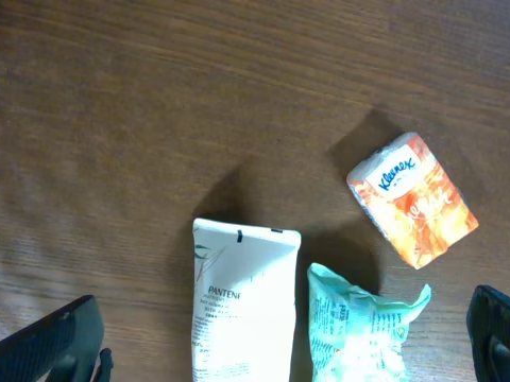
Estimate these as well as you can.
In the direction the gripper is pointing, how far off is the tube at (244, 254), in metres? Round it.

The tube at (244, 254) is 0.10 metres ahead.

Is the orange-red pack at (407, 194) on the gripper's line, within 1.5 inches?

No

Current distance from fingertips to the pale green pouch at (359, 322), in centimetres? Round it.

Roughly 13 centimetres.

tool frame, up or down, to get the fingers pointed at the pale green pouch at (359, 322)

Go down.

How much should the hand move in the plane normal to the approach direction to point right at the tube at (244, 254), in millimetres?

Shift 18 millimetres left and 51 millimetres down.

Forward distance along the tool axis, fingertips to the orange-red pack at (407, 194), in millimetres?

123 millimetres or so.

